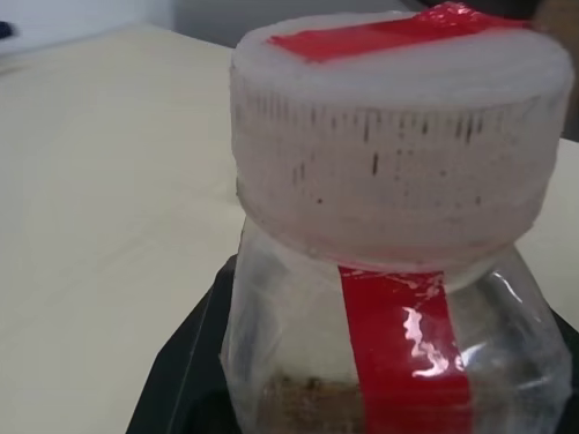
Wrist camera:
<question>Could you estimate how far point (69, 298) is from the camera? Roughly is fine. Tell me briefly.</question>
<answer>It's 284 millimetres away.</answer>
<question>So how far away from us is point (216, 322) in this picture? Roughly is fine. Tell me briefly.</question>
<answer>Roughly 69 millimetres.</answer>
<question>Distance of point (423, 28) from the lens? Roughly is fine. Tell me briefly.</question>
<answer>About 66 millimetres from the camera.</answer>
